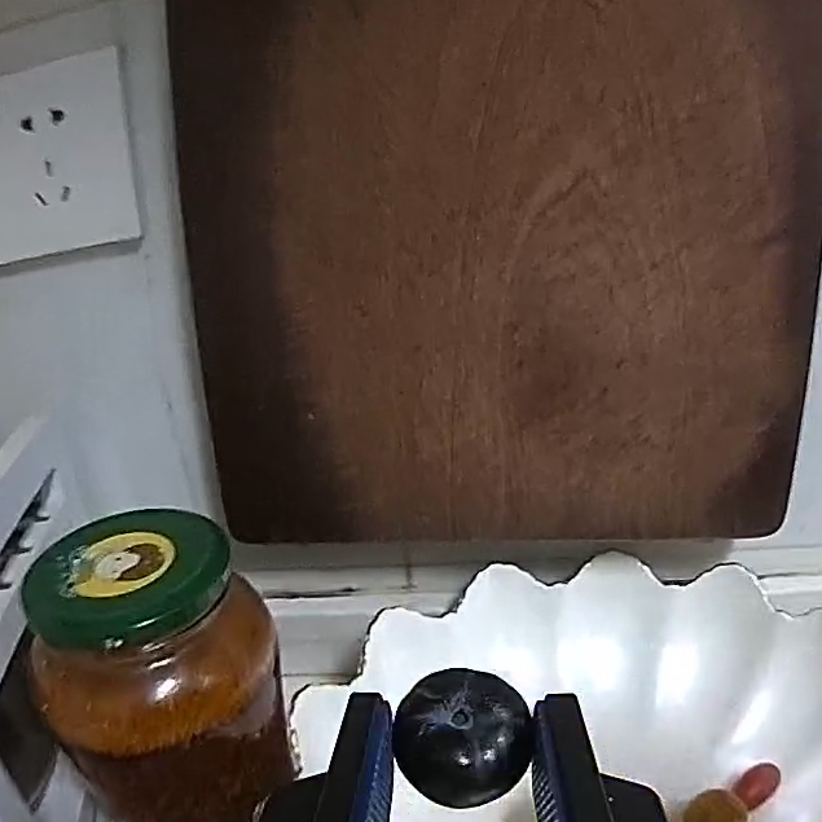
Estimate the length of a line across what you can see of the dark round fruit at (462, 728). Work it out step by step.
Actual size ≈ 2.2 cm
Endpoints: (462, 668), (462, 807)
Size in pixels = 807 - 668 = 139 px
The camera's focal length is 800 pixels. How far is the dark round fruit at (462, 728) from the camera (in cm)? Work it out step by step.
Distance = focal length × actual size / size in pixels = 800 × 2.2 / 139 = 12.7 cm
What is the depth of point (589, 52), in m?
0.266
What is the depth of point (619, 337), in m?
0.324
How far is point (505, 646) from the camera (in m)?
0.387
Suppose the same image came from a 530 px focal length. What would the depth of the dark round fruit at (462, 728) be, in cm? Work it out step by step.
Distance = focal length × actual size / size in pixels = 530 × 2.2 / 139 = 8.4 cm
